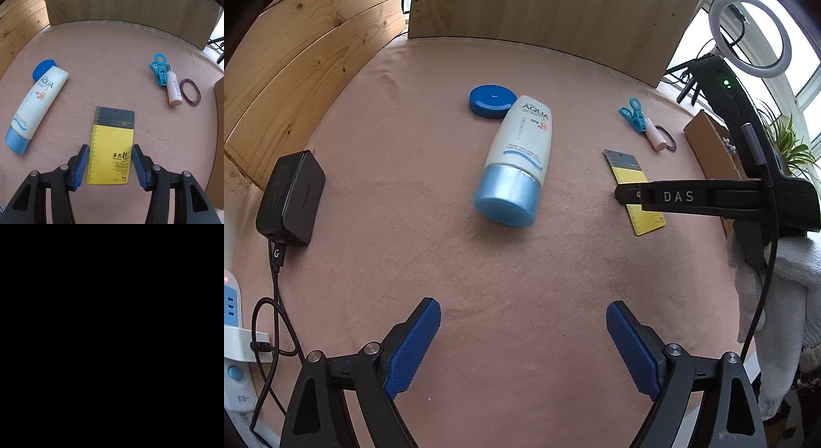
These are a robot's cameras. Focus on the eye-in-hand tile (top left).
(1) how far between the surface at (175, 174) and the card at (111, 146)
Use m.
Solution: Roughly 0.078 metres.
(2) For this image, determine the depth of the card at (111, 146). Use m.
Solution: Roughly 0.120 metres.
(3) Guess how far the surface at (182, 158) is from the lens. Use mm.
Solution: Roughly 115 millimetres.
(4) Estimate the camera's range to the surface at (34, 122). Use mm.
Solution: Roughly 114 millimetres.
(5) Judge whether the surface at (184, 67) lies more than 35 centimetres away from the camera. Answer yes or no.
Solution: No.
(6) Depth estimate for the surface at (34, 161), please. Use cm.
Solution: Roughly 11.2 centimetres.
